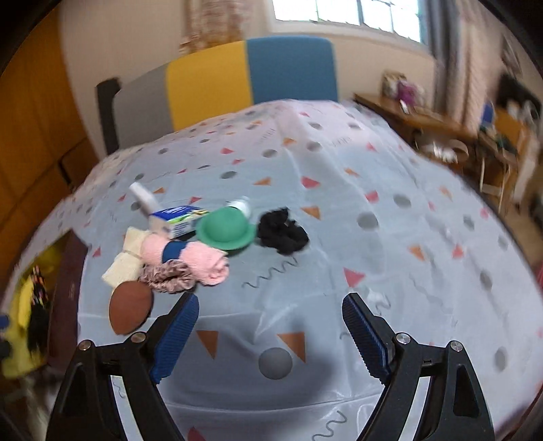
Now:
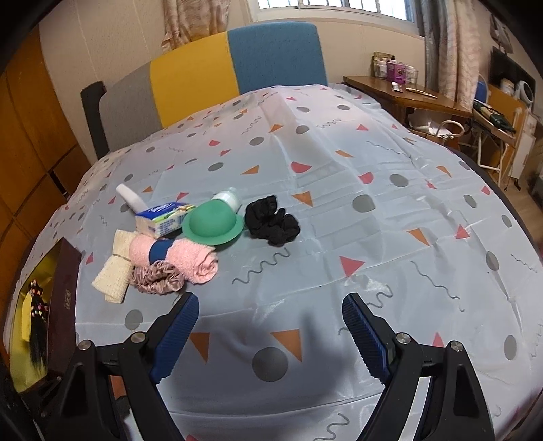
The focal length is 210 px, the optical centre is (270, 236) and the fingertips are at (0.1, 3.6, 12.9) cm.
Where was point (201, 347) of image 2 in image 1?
[209, 344]
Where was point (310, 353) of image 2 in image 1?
[313, 354]
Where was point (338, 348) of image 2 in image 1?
[339, 351]
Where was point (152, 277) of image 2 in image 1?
[164, 275]
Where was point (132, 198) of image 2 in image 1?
[147, 197]
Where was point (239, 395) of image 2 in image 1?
[244, 391]
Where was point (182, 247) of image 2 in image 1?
[195, 250]
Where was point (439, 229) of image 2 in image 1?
[437, 248]
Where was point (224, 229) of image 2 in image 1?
[236, 235]
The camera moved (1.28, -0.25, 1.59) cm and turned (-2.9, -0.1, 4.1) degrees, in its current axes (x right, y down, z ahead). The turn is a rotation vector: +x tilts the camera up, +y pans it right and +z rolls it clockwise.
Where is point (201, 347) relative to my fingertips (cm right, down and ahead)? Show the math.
Same point in image 1: (209, 344)
Lens distortion: too large to triangulate
Depth by eye ≈ 17.3 cm
Right of the camera ≈ -6.6 cm
Down from the camera ≈ 10.6 cm
Offset = (right, down, depth) - fingertips = (-6.6, 10.6, 17.3) - (0.1, 3.6, 12.9) = (-6.7, 7.0, 4.4) cm
If I closed now, would that point be between the fingertips? no
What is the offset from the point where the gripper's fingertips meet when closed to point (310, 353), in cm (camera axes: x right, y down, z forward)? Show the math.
Same point in image 1: (313, 354)
Lens distortion: too large to triangulate
Depth by eye ≈ 15.6 cm
Right of the camera ≈ 3.4 cm
Down from the camera ≈ 9.9 cm
Offset = (right, down, depth) - fingertips = (3.4, 9.9, 15.6) - (0.1, 3.6, 12.9) = (3.3, 6.3, 2.7) cm
If I closed now, would that point be between the fingertips? no
